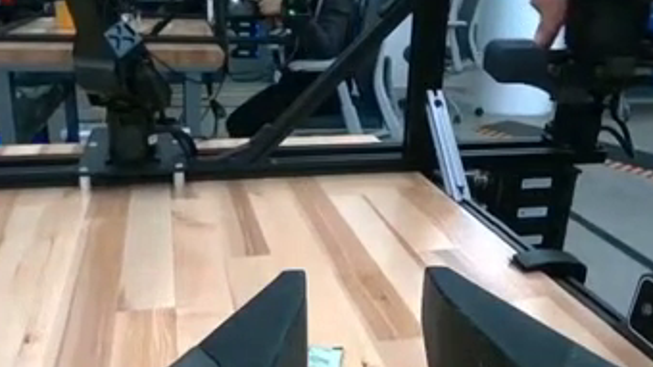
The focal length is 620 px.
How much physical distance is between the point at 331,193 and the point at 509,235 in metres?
0.212

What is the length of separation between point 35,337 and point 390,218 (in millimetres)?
374

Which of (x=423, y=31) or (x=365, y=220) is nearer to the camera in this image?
(x=365, y=220)

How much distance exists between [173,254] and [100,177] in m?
0.209

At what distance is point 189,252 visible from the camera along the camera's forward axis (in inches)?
22.55

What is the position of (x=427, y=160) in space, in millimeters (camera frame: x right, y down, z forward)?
(132, -30, 825)

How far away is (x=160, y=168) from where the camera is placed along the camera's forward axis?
736mm

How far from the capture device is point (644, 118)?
5052 mm

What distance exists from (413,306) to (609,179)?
340.6cm

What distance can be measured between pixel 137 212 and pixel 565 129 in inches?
24.16

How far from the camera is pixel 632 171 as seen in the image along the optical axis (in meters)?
3.711

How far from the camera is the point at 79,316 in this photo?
459 millimetres

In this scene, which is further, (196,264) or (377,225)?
(377,225)

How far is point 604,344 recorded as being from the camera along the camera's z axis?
1.496ft

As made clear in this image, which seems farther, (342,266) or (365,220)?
(365,220)

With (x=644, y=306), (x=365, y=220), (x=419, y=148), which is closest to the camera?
(x=644, y=306)

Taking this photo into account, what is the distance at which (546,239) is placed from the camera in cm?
90.7

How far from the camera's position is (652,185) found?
11.465 ft

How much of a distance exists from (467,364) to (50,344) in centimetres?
40.8

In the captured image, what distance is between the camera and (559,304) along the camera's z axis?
51.1cm

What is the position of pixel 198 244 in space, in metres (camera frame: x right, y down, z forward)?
(-0.121, 0.058, 0.588)

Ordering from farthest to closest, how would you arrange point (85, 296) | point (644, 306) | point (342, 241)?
point (342, 241) → point (85, 296) → point (644, 306)

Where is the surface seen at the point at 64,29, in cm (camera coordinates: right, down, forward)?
(-90.9, -53.2, 213.2)
